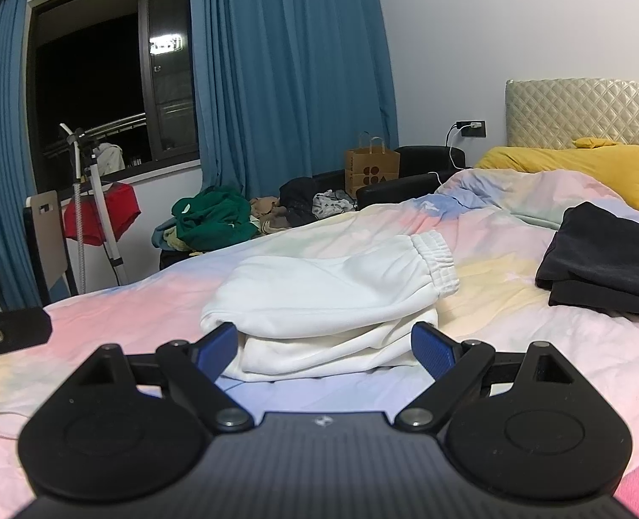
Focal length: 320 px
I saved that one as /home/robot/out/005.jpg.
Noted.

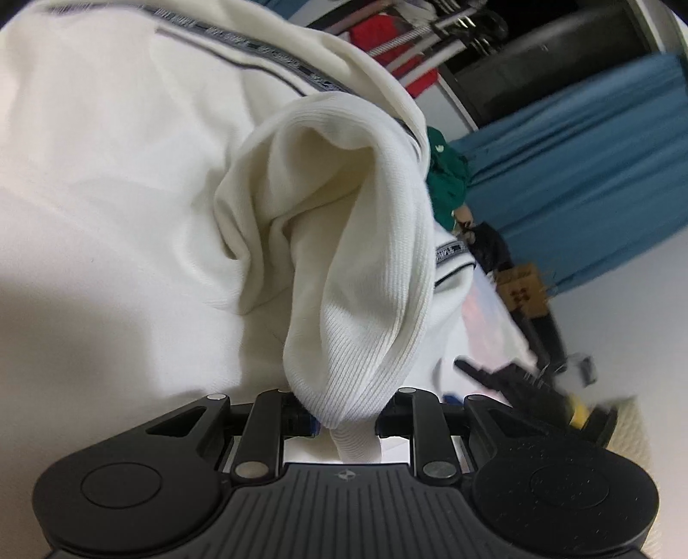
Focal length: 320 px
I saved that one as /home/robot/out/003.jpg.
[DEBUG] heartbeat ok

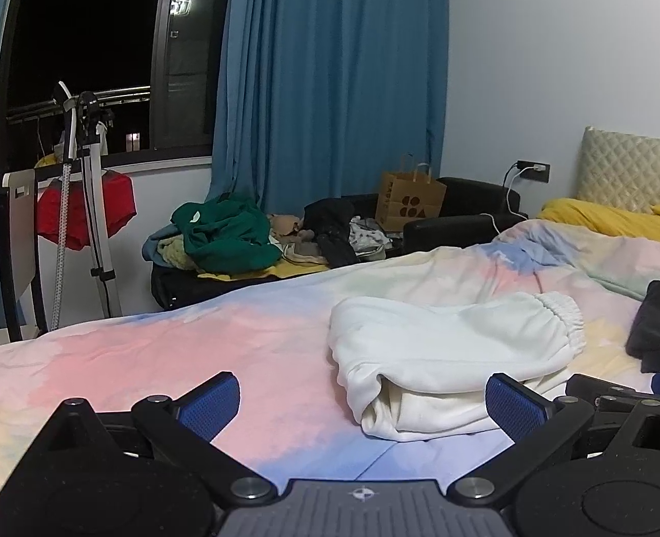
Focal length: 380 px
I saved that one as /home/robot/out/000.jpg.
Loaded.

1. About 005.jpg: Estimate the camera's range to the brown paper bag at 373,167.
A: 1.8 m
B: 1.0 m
A: 1.8 m
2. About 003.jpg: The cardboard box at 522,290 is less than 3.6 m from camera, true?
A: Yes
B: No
A: Yes
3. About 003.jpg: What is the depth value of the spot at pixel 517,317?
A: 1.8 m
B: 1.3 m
B: 1.3 m
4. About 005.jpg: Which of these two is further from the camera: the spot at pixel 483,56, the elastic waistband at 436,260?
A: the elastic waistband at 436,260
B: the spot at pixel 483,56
B: the spot at pixel 483,56
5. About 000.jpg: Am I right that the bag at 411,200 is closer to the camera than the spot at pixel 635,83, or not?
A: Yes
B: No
B: No
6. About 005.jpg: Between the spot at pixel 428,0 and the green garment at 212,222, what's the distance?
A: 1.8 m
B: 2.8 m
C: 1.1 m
A: 1.8 m
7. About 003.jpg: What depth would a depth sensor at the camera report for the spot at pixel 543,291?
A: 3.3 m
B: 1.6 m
B: 1.6 m
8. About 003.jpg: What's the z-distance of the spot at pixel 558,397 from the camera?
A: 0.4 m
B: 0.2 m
B: 0.2 m
